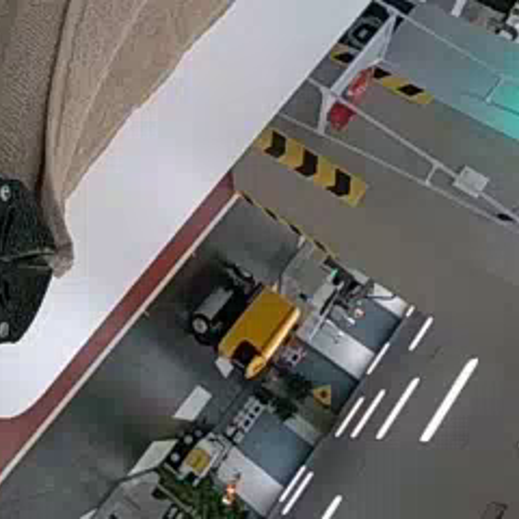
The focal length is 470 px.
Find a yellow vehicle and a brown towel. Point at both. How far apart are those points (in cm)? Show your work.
Yellow vehicle: pixel (243, 318), depth ≈ 410.7 cm
Brown towel: pixel (27, 87), depth ≈ 27.2 cm
Difference in the image plane ≈ 75.7 cm
Depth difference = 410.7 - 27.2 = 383.5 cm
Total distance = √(difference in the image plane² + depth difference²) = √(75.7² + 383.5²) = 390.9 cm
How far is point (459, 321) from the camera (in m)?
2.52
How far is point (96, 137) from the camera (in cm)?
39.5
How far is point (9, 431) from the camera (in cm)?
257.5
